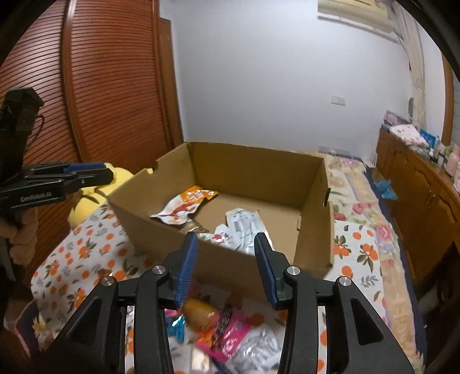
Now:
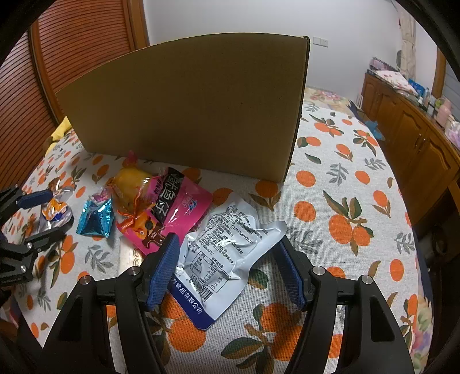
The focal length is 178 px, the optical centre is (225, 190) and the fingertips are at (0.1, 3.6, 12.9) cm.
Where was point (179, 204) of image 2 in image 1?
[231, 325]
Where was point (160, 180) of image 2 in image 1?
[220, 313]
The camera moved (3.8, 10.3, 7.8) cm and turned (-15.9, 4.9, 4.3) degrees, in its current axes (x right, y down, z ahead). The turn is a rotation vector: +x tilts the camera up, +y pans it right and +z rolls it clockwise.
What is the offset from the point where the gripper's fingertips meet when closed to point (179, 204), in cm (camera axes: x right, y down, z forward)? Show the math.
In image 1: (231, 325)
Lens distortion: too large to triangulate
Depth by eye ≈ 13.7 cm
Right of the camera = (x - centre x) * depth / focal length = (179 - 225) * 13.7 / 178 = -3.5 cm
Down from the camera = (y - centre y) * depth / focal length = (204 - 190) * 13.7 / 178 = 1.1 cm
Offset = (right, down, depth) - fingertips = (-3.5, 1.1, 13.7) - (0.1, 3.6, 12.9) = (-3.6, -2.5, 0.8) cm
Would closing now pinch that exact spot? no
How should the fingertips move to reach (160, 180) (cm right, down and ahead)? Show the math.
In image 1: (220, 313)
Lens distortion: too large to triangulate
Depth by eye ≈ 13.5 cm
Right of the camera ≈ -5.2 cm
Down from the camera ≈ -0.8 cm
Offset = (right, down, depth) - fingertips = (-5.2, -0.8, 13.5) - (0.1, 3.6, 12.9) = (-5.3, -4.4, 0.6) cm
Would closing now pinch that exact spot? no
